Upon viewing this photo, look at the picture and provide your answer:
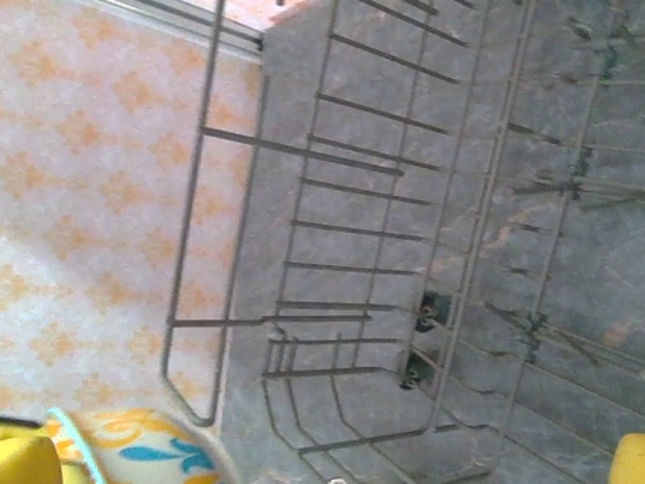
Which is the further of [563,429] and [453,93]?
[453,93]

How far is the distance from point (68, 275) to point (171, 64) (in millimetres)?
332

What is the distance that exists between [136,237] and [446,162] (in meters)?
0.487

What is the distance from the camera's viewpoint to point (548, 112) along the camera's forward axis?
0.406m

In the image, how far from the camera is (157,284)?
0.812 m

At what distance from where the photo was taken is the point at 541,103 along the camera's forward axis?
0.412m

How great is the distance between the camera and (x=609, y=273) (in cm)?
35.5

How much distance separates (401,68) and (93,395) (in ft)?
1.955

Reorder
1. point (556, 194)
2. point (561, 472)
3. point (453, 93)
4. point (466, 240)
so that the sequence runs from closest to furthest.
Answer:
point (561, 472)
point (556, 194)
point (466, 240)
point (453, 93)

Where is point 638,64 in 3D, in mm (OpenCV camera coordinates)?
(206, -116, 355)

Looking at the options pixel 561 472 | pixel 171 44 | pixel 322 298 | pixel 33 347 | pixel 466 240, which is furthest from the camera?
pixel 171 44

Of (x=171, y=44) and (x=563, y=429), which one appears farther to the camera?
(x=171, y=44)

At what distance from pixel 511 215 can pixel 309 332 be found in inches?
11.50

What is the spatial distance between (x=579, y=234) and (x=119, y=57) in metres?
0.648

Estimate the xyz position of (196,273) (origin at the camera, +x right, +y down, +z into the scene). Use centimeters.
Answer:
(-19.1, 4.8, 84.5)

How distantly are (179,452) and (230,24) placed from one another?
75.1cm

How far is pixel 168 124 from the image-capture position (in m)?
0.808

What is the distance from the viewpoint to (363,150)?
45.5cm

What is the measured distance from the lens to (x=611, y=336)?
0.349 metres

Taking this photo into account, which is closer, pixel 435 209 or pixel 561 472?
pixel 561 472

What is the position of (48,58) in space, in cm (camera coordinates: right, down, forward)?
(-35.1, -23.5, 71.5)

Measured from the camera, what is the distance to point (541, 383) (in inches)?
15.21

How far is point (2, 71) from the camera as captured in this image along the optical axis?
68.7 cm
